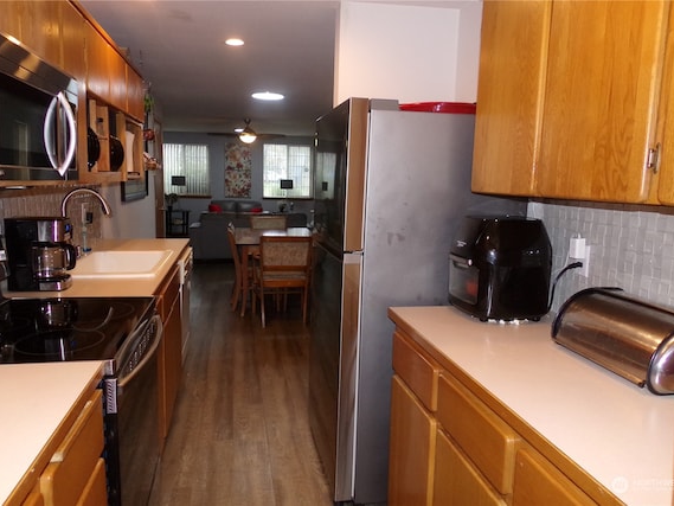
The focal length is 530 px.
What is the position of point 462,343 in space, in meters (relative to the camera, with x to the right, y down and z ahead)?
(0.38, 0.27, 1.63)

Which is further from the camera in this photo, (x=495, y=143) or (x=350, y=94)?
(x=350, y=94)

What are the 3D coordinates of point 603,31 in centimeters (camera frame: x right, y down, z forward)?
(63, -53, 129)

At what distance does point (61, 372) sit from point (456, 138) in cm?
157

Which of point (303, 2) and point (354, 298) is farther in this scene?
point (303, 2)

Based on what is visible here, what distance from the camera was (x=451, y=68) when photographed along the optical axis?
286 cm

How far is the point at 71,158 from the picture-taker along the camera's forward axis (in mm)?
1690

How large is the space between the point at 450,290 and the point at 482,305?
0.72 ft

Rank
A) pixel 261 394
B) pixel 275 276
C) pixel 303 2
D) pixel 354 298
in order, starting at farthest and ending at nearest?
1. pixel 275 276
2. pixel 261 394
3. pixel 303 2
4. pixel 354 298

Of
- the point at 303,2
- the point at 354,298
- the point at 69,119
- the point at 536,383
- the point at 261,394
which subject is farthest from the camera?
the point at 261,394

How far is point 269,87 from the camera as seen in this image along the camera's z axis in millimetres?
5387

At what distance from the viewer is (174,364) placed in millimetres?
2918

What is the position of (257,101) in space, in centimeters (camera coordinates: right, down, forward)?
(-96, -183, 643)

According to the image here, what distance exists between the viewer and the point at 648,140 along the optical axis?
3.81 ft

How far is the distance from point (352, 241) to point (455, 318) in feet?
1.58

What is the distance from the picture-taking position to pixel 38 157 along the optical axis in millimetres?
1524

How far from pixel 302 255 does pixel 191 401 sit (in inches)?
72.1

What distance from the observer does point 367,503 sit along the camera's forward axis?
7.25 ft

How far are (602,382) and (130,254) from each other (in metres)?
2.53

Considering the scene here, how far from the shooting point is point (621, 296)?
1496mm

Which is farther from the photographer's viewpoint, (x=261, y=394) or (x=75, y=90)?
(x=261, y=394)

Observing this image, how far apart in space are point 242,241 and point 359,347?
3.26 metres

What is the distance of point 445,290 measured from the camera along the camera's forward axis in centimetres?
217
